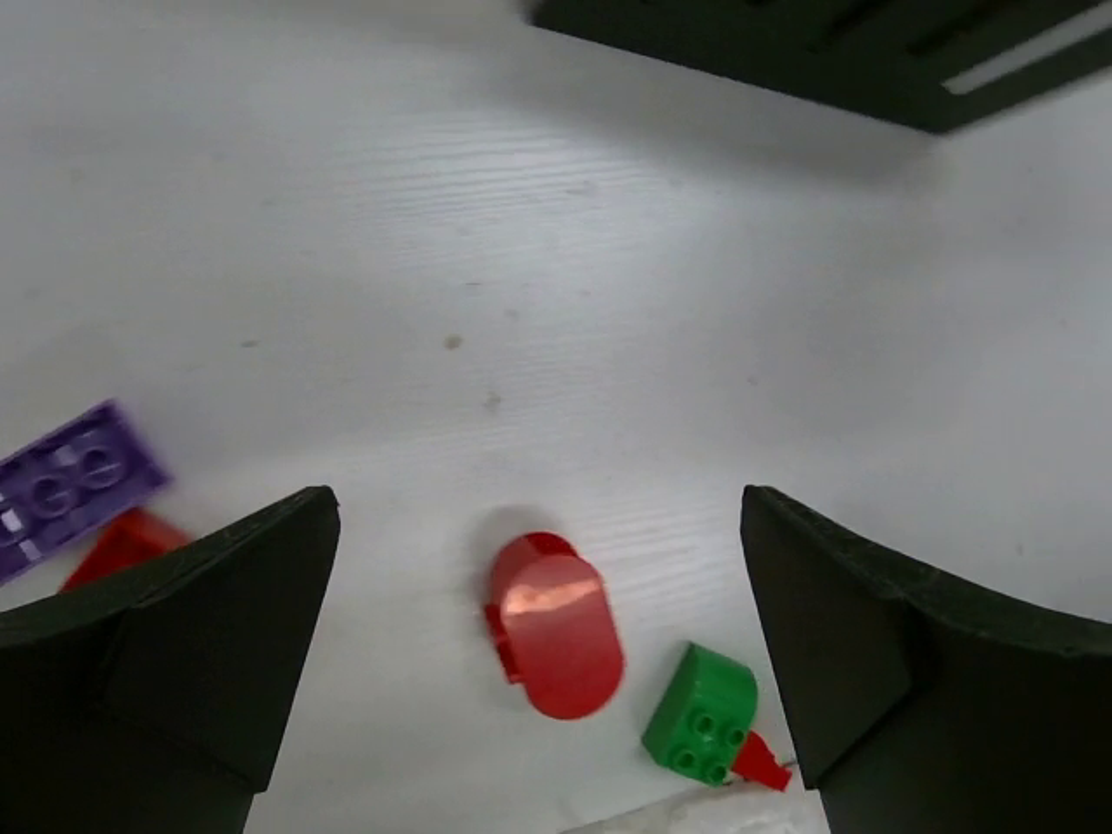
> In a mirror-image copy of this picture, where would the purple lego at (91, 469) be relative to the green lego at (701, 721): right or left?
Right.
> In standard pixel coordinates, does the purple lego at (91, 469) have a smaller x-coordinate than the green lego at (701, 721)?
Yes.
> When handing tools across in bottom-to-top image order, which of the green lego at (701, 721) or the purple lego at (91, 469) passes over last?
The purple lego.
